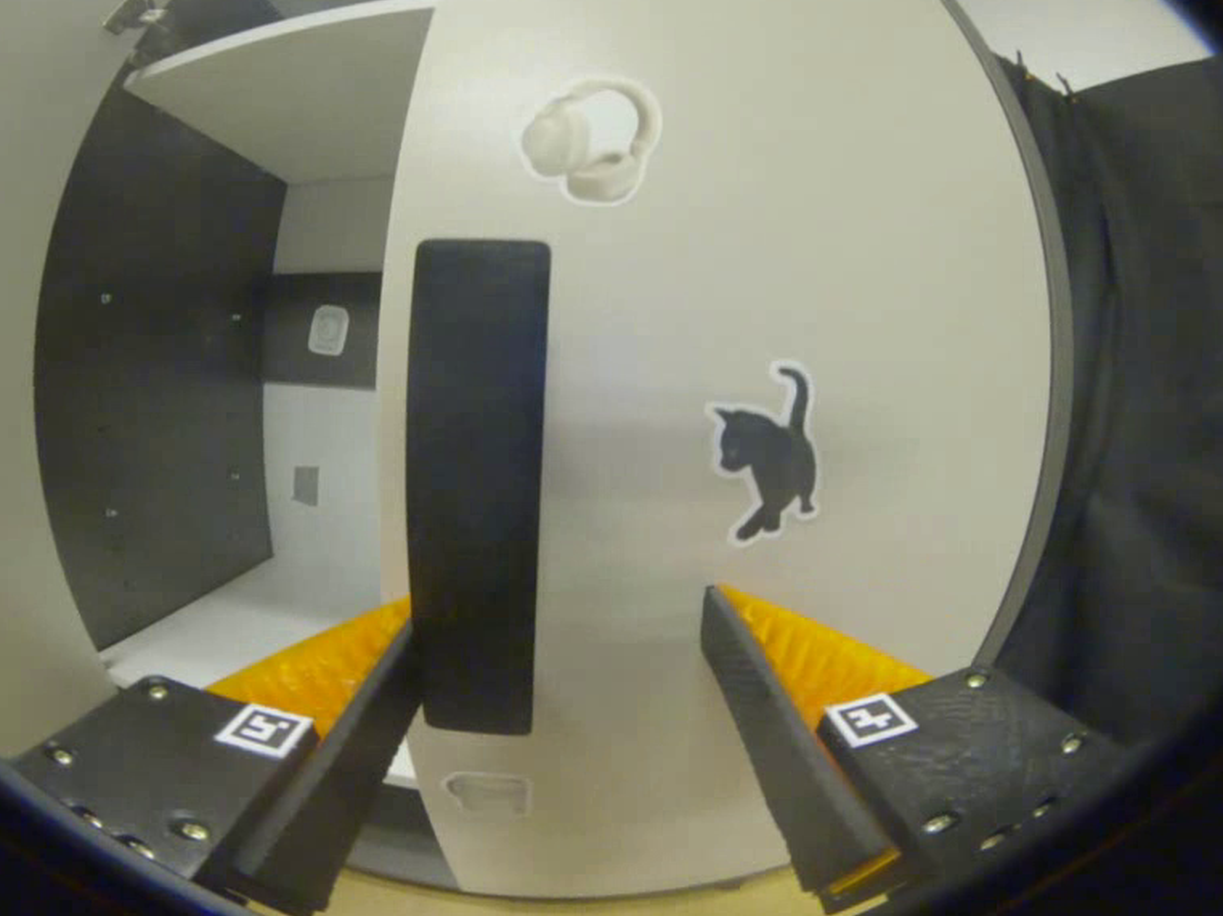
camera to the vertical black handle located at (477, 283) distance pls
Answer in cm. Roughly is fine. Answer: I'd estimate 11cm.
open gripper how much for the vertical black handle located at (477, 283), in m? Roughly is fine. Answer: Approximately 0.03m.
